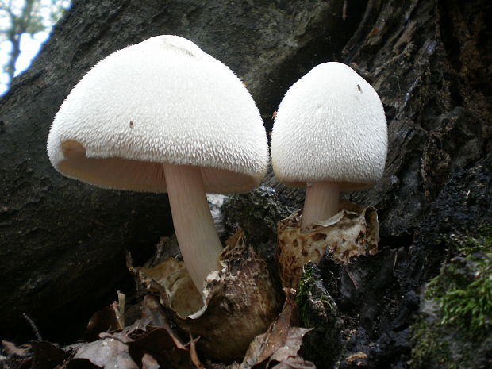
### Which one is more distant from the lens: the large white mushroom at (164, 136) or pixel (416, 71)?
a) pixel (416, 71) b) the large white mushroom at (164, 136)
a) pixel (416, 71)

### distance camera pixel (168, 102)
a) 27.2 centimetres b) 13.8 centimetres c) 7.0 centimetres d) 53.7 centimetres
a) 27.2 centimetres

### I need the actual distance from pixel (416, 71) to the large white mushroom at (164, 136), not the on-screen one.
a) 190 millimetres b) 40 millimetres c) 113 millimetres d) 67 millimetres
a) 190 millimetres

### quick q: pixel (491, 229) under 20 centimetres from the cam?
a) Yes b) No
b) No

